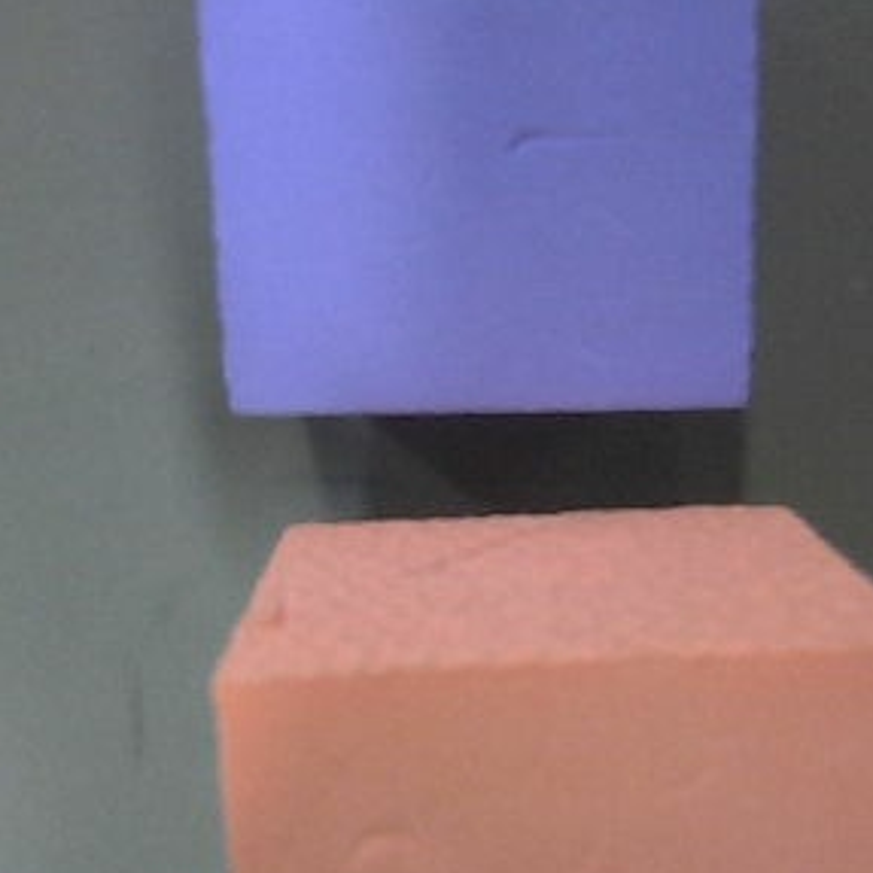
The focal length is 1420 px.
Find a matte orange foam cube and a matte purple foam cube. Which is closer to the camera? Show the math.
Matte orange foam cube: at (588, 783), depth ≈ 11.2 cm
Matte purple foam cube: at (485, 62), depth ≈ 15.2 cm
Compare the depths: 11.2 < 15.2
Closer: matte orange foam cube
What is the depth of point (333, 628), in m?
0.122
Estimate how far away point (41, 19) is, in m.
0.212
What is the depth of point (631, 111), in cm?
15.3
